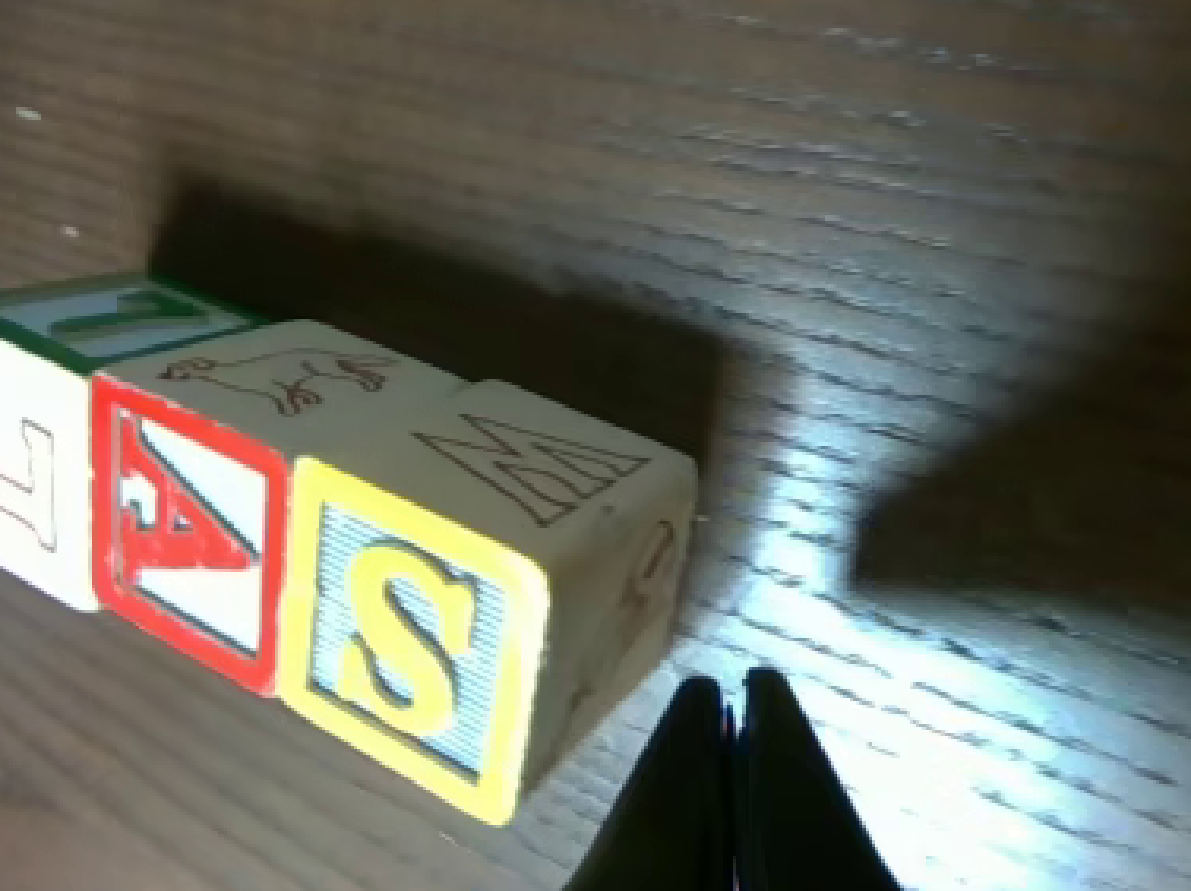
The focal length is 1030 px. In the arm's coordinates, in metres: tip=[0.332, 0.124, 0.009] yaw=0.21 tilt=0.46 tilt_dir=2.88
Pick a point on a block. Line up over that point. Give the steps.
Block: at (23, 339)
Where the gripper would land: (792, 658)
Error right in the picture ~ -0.080 m
Error up in the picture ~ 0.034 m
Picture right, in the arm's axes = (cos(yaw), sin(yaw)) = (cos(0.21), sin(0.21)) = (0.978, 0.208)
Picture up, in the arm's axes = (-sin(yaw), cos(yaw)) = (-0.208, 0.978)
Move = error right * picture right + error up * picture up = -0.080 * (0.978, 0.208) + 0.034 * (-0.208, 0.978) = (-0.085, 0.017) m
Target = tip + move = (0.332, 0.124) + (-0.085, 0.017) = (0.247, 0.141) m
Distance to move = sqrt((-0.085)**2 + 0.017**2) = 0.087 m
Lined up already (within 0.02 m)? 0.087 >= 0.02, so no
